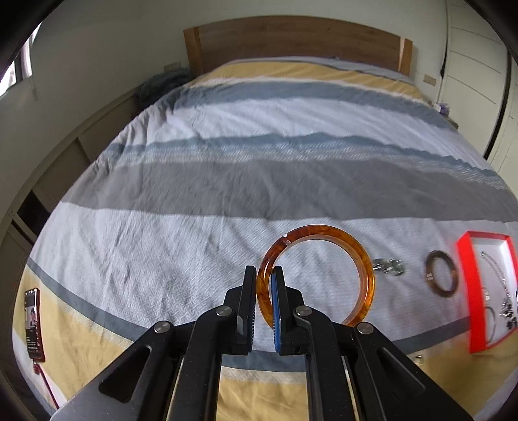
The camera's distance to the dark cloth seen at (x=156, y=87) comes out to 113.4cm.
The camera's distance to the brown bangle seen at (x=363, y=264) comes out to 11.1cm.
